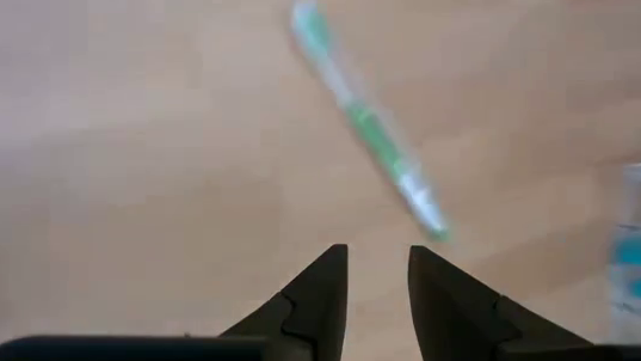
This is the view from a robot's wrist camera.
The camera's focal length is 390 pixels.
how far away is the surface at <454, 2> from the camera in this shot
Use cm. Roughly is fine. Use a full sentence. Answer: In camera coordinates, the surface at <454, 2> has a depth of 29 centimetres.
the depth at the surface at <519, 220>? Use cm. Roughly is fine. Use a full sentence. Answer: The surface at <519, 220> has a depth from the camera of 30 centimetres.
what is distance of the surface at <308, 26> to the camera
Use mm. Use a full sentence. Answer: The distance between the lens and the surface at <308, 26> is 250 millimetres.
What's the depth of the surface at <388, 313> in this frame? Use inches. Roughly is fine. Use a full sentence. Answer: The distance between the lens and the surface at <388, 313> is 11 inches.
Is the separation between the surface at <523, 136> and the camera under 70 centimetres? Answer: Yep
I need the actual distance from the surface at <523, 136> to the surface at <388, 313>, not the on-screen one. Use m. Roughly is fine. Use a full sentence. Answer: The surface at <388, 313> lies at a distance from the surface at <523, 136> of about 0.18 metres.
